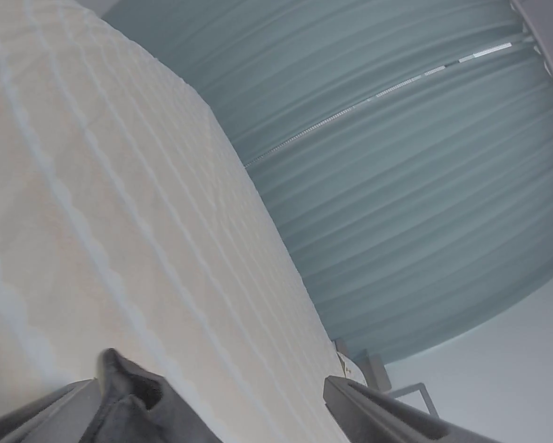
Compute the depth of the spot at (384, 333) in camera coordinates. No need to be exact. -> In this image, the depth of the spot at (384, 333) is roughly 160 centimeters.
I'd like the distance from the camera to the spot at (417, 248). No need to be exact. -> The camera is separated from the spot at (417, 248) by 146 centimeters.
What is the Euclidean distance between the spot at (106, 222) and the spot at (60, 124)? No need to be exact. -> The estimated distance from the spot at (60, 124) to the spot at (106, 222) is 11 centimeters.
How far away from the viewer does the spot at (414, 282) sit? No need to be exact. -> The spot at (414, 282) appears at a camera distance of 151 centimeters.
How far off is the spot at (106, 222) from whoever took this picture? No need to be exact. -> Measured from the camera, the spot at (106, 222) is 18 centimeters away.
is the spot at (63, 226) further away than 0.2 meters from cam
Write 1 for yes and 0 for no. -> 0
